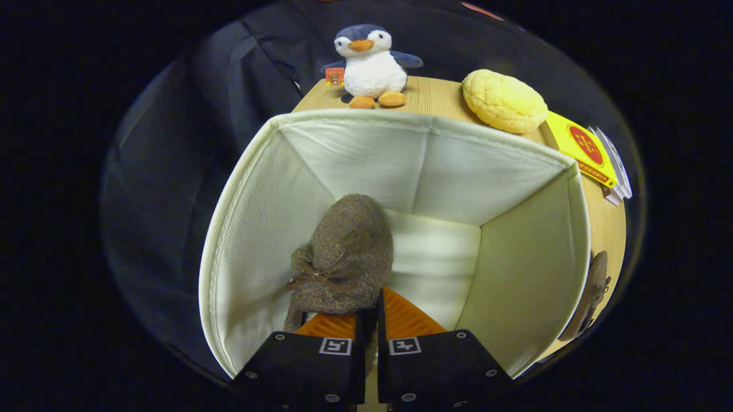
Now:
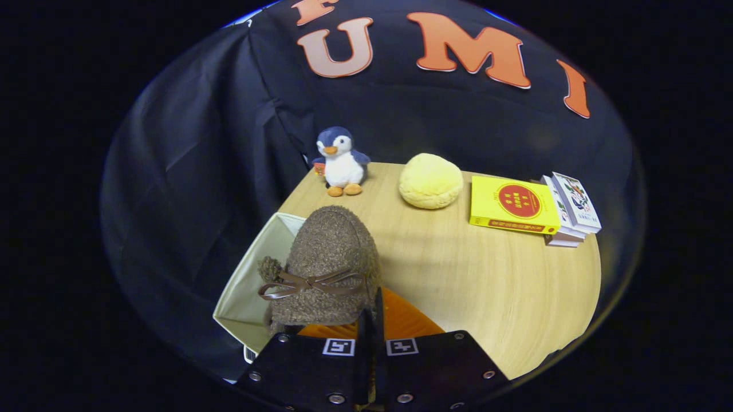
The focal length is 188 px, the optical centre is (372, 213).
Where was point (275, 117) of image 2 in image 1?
[256, 48]
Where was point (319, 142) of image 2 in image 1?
[342, 37]
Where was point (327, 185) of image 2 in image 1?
[348, 97]
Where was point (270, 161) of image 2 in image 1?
[250, 94]
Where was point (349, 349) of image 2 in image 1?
on the gripper
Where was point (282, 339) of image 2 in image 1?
on the gripper
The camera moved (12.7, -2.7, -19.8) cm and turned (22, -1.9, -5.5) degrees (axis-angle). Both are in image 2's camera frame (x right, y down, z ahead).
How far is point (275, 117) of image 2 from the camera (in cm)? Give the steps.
In image 1: (256, 48)
Lens distortion: too large to triangulate
Estimated depth ≈ 67.8 cm
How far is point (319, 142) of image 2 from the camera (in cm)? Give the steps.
In image 1: (342, 37)
Lens distortion: too large to triangulate
Estimated depth ≈ 46.5 cm
